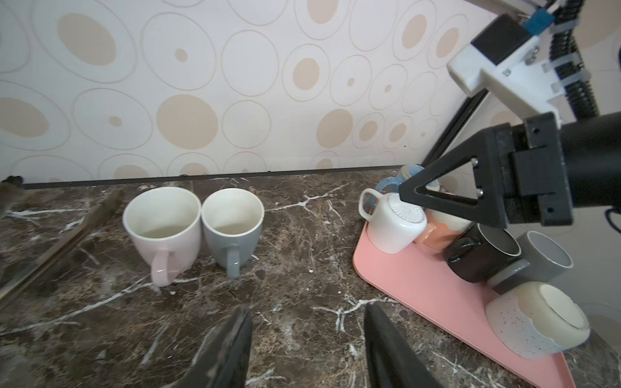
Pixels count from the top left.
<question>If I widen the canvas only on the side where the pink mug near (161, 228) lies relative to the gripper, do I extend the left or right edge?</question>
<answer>Left</answer>
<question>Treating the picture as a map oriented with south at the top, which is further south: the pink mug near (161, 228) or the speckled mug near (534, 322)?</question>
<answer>The pink mug</answer>
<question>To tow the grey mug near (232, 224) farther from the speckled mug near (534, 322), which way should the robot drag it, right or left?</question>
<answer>Left</answer>
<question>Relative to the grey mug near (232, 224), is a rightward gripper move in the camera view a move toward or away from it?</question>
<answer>Away from</answer>
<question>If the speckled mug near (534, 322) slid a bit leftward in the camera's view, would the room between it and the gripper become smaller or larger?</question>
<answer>Smaller</answer>
